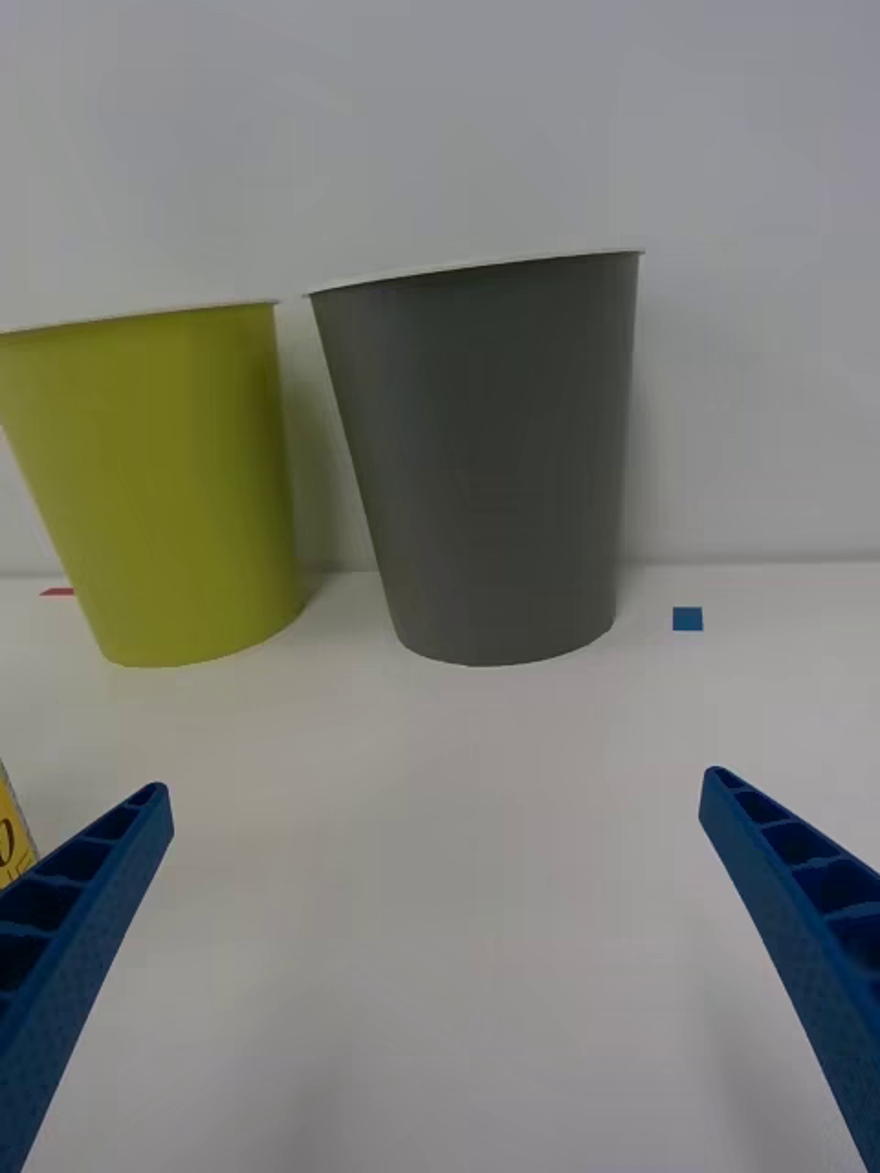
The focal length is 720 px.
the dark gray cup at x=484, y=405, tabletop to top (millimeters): 224
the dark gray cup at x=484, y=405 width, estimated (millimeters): 162
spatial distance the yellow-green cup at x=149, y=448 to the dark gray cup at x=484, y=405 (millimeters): 209
